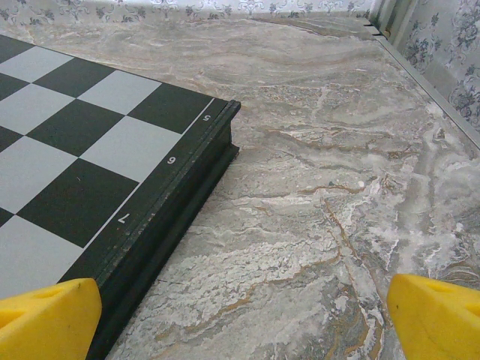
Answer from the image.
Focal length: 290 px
Input: how far ahead of the gripper tips is the chessboard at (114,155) along its axis
[m]
Output: 0.079 m
Input: I need to point straight at the chessboard. How much left/right, how much up/down (m)?
Output: 0.069 m left and 0.017 m up
